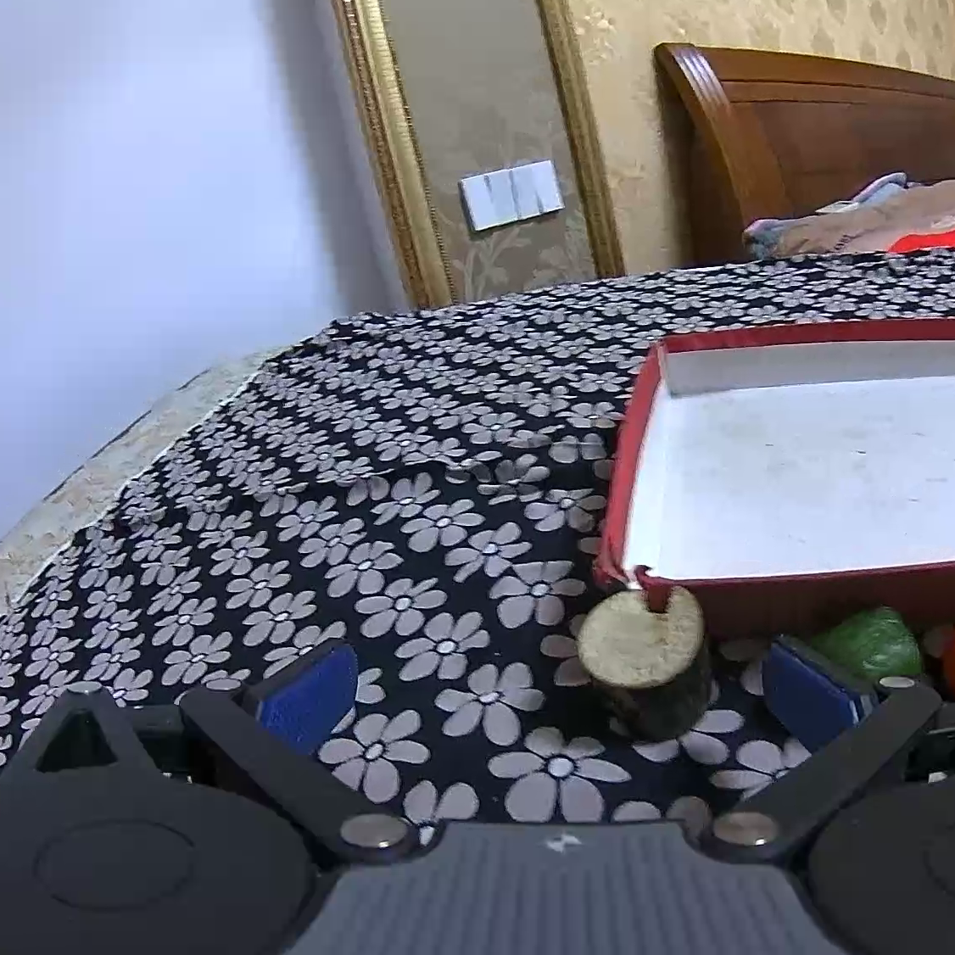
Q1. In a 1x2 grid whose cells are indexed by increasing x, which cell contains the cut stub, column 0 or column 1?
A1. Column 1.

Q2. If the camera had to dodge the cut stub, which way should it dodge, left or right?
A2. Left.

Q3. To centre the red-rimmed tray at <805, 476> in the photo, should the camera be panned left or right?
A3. Right.

